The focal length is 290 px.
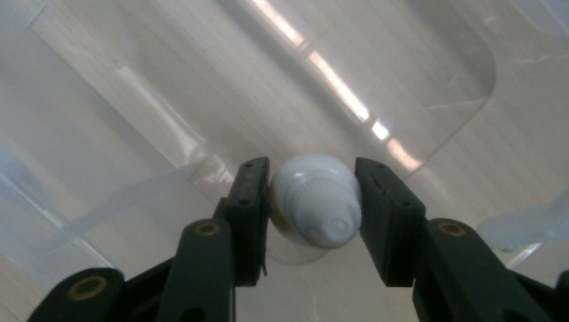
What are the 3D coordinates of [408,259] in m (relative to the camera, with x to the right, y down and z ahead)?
(0.032, 0.025, 0.075)

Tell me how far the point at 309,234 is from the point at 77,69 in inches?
6.67

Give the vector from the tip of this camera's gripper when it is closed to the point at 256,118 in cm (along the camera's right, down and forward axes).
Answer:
(-2.4, -3.1, 5.6)

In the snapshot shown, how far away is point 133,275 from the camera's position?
18.3 centimetres

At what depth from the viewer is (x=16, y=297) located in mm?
185

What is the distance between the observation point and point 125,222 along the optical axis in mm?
178

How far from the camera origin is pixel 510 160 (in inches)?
6.69

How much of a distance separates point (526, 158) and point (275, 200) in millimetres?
165

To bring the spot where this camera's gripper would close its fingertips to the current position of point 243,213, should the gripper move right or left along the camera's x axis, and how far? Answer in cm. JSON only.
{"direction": "left", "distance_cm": 1.9}

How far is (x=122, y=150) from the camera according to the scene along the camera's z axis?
0.17 metres

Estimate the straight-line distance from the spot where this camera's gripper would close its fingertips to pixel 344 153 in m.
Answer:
0.07

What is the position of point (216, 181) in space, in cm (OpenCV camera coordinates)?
(-4.0, 1.3, 17.4)

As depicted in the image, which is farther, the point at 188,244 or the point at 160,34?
the point at 160,34

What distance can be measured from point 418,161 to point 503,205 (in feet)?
0.20

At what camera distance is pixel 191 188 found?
17.5 centimetres

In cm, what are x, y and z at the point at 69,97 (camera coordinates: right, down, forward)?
(-12.5, -3.7, 16.8)

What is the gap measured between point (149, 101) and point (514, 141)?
21.3 centimetres

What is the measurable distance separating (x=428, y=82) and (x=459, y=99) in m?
0.02

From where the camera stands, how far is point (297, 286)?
183 mm

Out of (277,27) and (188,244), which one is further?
(277,27)

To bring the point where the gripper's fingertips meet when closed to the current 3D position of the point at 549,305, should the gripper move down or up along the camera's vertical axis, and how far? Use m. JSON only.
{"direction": "down", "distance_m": 0.022}

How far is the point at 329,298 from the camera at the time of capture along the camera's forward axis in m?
0.18

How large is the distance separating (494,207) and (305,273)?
0.397 ft

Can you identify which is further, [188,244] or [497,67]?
[497,67]

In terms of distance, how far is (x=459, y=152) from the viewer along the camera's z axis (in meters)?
0.17
